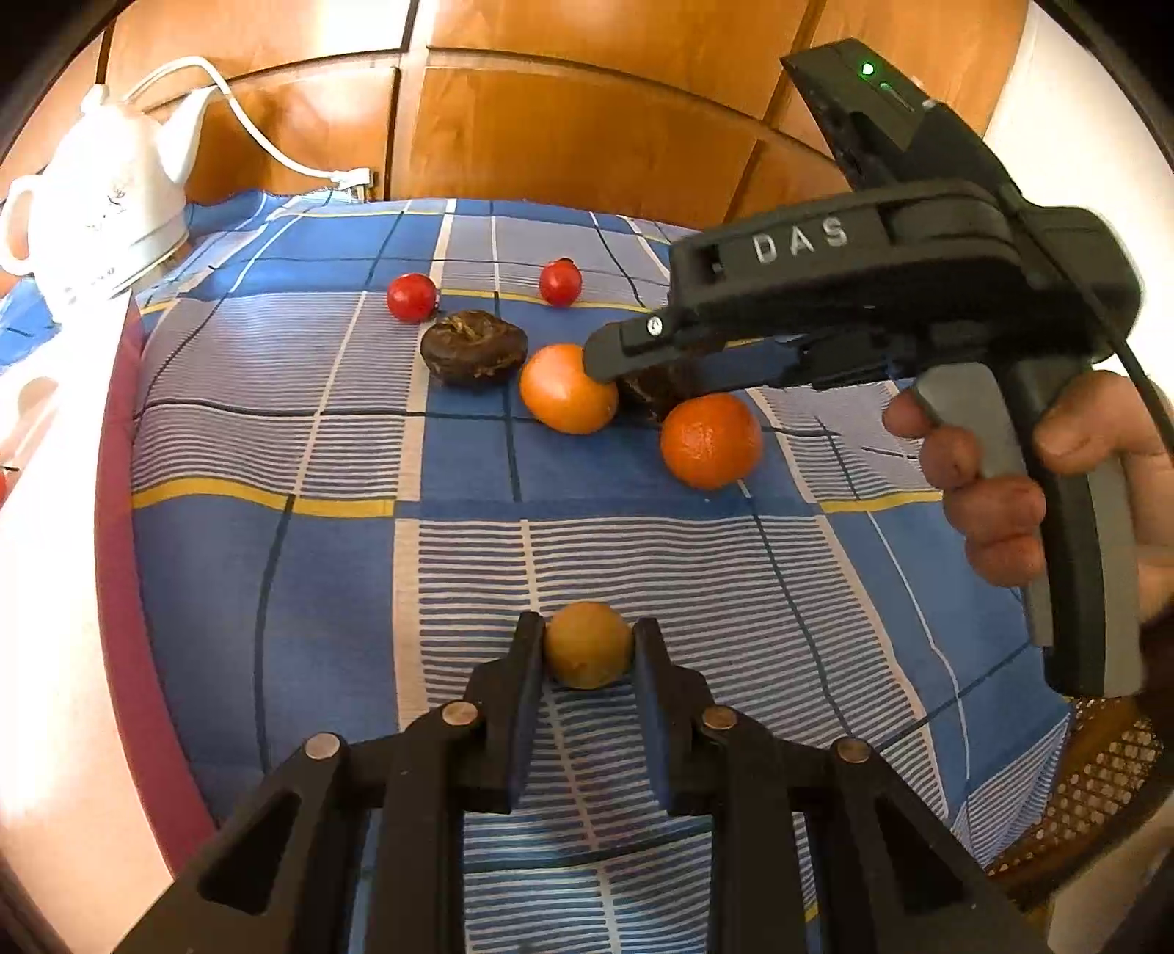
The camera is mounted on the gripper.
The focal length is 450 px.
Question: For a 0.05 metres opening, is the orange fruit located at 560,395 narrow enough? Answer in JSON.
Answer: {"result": true}

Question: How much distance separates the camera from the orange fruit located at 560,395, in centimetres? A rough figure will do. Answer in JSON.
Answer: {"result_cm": 16}

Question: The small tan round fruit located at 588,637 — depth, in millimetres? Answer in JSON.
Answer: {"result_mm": 108}

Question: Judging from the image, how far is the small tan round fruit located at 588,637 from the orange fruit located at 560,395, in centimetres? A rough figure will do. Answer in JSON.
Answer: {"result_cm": 9}

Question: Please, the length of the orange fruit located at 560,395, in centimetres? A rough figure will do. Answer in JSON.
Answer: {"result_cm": 4}

